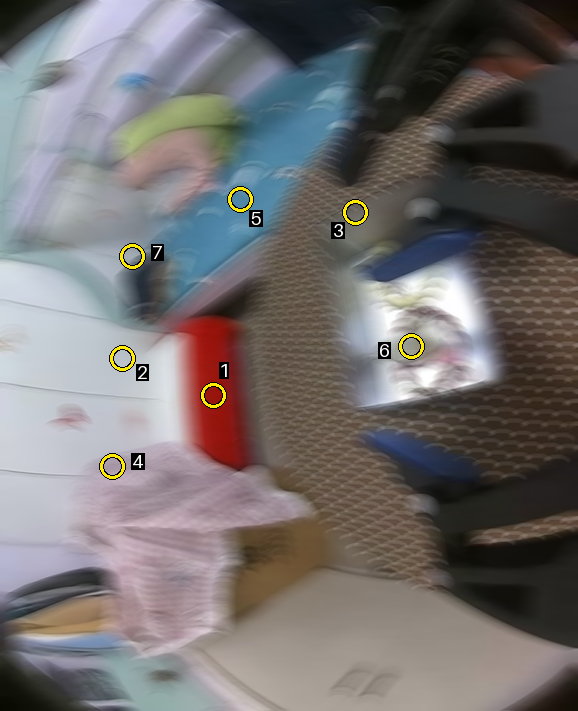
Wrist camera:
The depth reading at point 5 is 949mm.
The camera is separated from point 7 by 1392mm.
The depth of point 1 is 1213mm.
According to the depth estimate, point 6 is 202mm from the camera.
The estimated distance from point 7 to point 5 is 903mm.
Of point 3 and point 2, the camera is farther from point 2.
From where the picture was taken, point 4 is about 869mm away.
